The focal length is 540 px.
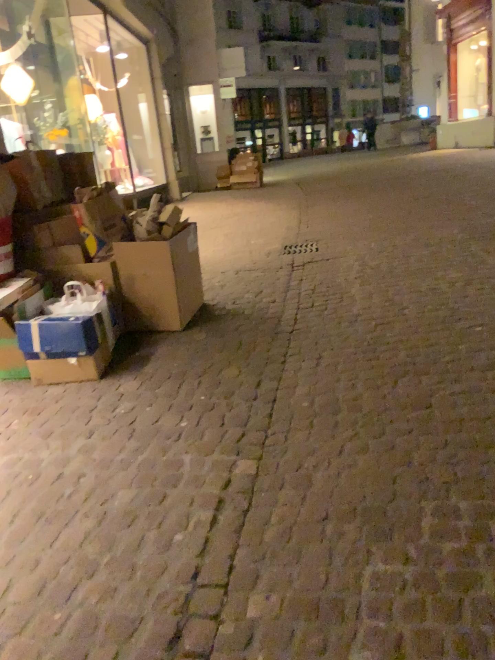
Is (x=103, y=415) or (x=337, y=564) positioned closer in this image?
(x=337, y=564)

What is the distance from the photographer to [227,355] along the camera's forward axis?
3.21 metres

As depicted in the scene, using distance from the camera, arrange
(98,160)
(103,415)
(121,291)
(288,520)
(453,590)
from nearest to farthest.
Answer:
(453,590) < (288,520) < (103,415) < (121,291) < (98,160)

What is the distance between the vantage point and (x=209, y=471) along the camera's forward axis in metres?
2.21

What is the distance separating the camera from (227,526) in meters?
1.91

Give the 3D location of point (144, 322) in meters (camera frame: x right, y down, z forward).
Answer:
(-0.69, 0.00, 3.69)

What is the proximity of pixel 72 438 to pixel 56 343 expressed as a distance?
0.70 m

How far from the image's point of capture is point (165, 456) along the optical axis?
2340 millimetres

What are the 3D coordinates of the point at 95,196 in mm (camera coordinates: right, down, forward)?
(-970, -815, 3496)

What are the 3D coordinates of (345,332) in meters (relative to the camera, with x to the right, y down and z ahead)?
(0.59, 0.06, 3.26)

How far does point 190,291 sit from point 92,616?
7.62 feet

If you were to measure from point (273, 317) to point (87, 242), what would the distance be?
1.31 meters

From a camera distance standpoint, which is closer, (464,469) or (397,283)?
(464,469)

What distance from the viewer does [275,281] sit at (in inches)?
176

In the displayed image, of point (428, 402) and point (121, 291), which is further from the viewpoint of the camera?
point (121, 291)

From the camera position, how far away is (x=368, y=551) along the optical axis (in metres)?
1.68

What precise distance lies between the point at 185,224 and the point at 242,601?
2.71 meters

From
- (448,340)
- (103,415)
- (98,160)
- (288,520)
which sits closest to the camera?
(288,520)

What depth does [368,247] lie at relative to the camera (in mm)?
4949

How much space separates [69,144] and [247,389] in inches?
95.3

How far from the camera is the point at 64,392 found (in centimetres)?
301

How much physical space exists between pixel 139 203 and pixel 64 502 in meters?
2.52

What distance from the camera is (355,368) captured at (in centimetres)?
282
